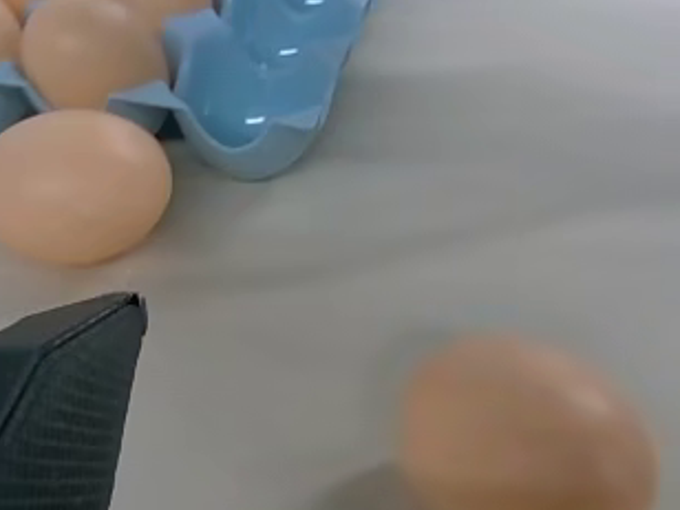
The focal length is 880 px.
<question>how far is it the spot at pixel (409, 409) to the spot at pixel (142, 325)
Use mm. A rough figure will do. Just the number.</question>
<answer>75</answer>
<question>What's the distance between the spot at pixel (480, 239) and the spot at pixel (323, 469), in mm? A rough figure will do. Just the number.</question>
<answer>98</answer>
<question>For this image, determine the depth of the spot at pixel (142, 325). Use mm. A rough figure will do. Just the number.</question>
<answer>104</answer>
